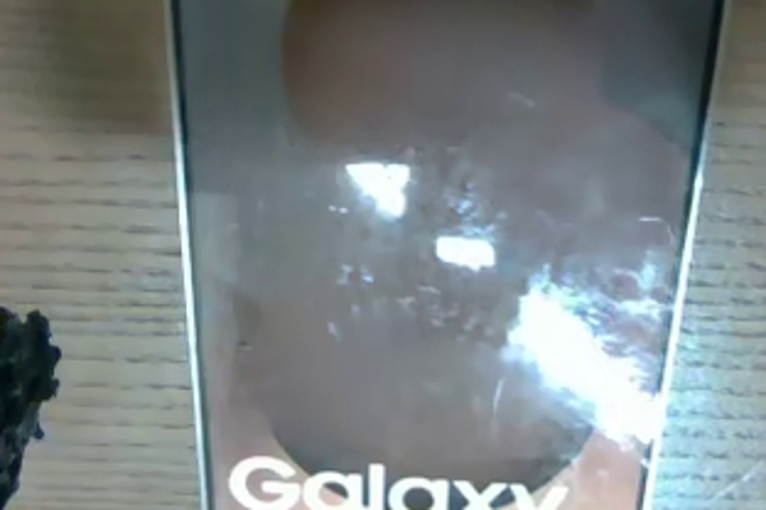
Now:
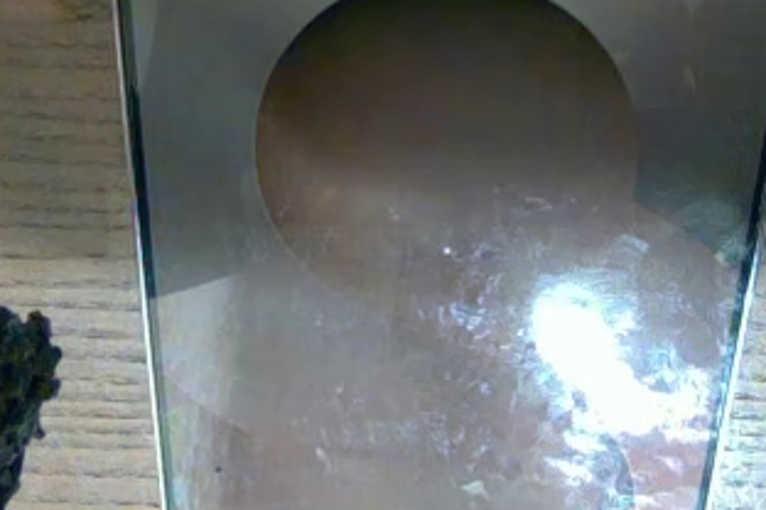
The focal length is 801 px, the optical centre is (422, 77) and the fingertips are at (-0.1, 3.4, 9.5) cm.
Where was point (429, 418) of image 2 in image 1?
[426, 293]
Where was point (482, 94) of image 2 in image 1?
[472, 4]
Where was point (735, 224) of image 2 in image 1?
[686, 118]
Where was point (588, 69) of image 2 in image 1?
out of view
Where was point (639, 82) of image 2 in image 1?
out of view
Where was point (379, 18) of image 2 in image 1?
out of view
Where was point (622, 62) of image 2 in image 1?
out of view
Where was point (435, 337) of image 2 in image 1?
[430, 215]
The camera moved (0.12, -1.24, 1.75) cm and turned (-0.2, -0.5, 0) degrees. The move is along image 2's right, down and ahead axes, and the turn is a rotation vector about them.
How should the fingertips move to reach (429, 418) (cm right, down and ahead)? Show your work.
Same point in image 1: (426, 293)
Lens distortion: small
Corrected for the turn = (426, 293) rotated by (0.2, 0.5, 0) degrees = (433, 290)
Parallax in y = 290 - 418 = -128 px
Pixels from centre = 290 - 77 = 213 px
Depth = (focal length * move down - pixels from centre * move ahead) / parallax = (801 * (-1.24) - 213 * 1.75) / (-128) = (-993.24 - 372.75) / (-128) = -1365.99 / (-128) = 10.7 cm
Right of the camera = (x - centre x) * depth / focal length = (429 - 422) * 10.7 / 801 = 0.1 cm
Down from the camera = (y - centre y) * depth / focal length = (418 - 77) * 10.7 / 801 = 4.6 cm
Offset = (right, down, depth) - fingertips = (0.1, 4.6, 10.7) - (-0.1, 3.4, 9.5) = (0.2, 1.2, 1.2) cm
Between the fingers? maybe
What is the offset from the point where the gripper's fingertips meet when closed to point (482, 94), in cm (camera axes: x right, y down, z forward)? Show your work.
Same point in image 1: (472, 4)
Lens distortion: small
Corrected for the turn = (472, 4) rotated by (0.2, 0.5, 0) degrees = (479, 1)
Parallax in y = 1 - 94 = -93 px
Pixels from centre = 1 - 77 = -76 px
Depth = (focal length * move down - pixels from centre * move ahead) / parallax = (801 * (-1.24) - (-76) * 1.75) / (-93) = (-993.24 - (-133)) / (-93) = -860.24 / (-93) = 9.2 cm
Right of the camera = (x - centre x) * depth / focal length = (482 - 422) * 9.2 / 801 = 0.7 cm
Down from the camera = (y - centre y) * depth / focal length = (94 - 77) * 9.2 / 801 = 0.2 cm
Offset = (right, down, depth) - fingertips = (0.7, 0.2, 9.2) - (-0.1, 3.4, 9.5) = (0.8, -3.2, -0.3) cm
Between the fingers? no
